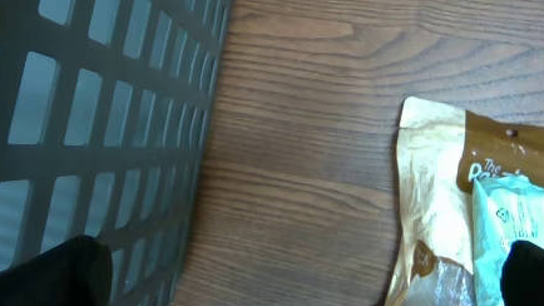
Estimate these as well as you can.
Does the left half of the photo contain more or less of the tan snack bag near [460, 147] than the right half? less
For someone looking through this camera's viewfinder, is the tan snack bag near [460, 147] on their left or right? right
